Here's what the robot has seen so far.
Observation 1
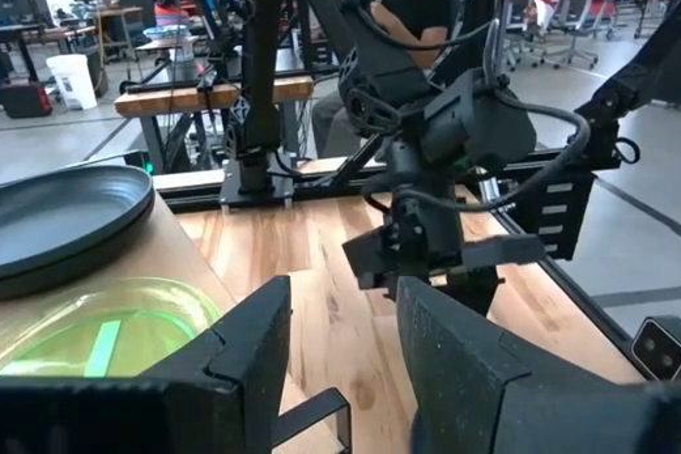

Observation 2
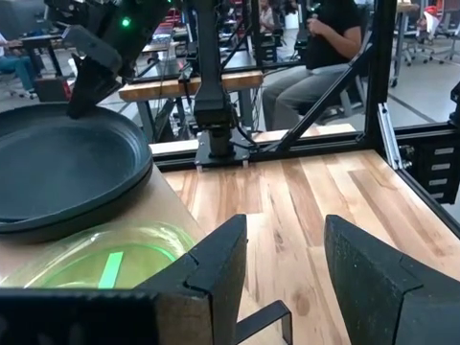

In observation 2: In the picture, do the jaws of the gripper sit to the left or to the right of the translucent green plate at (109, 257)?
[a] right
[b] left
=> [a] right
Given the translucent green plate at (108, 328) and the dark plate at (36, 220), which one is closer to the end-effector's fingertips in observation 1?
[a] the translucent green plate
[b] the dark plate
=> [a] the translucent green plate
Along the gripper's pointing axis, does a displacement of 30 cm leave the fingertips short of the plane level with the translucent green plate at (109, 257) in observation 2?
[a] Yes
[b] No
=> [b] No
